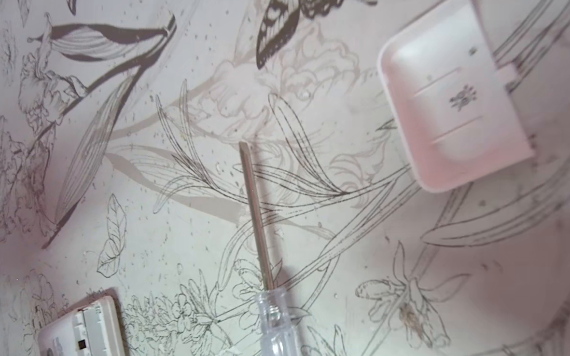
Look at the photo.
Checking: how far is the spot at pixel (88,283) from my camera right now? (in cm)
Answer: It's about 30.1 centimeters away.
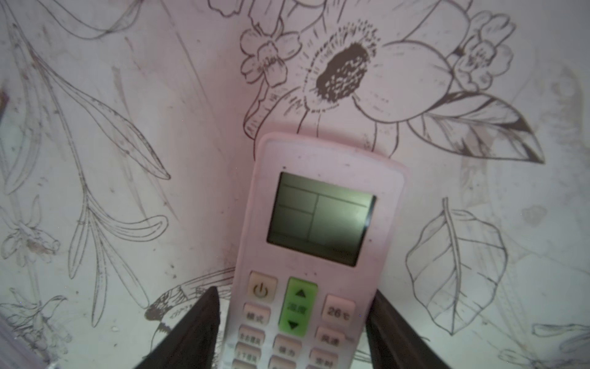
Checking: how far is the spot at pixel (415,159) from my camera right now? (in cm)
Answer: It's about 8.4 centimeters away.
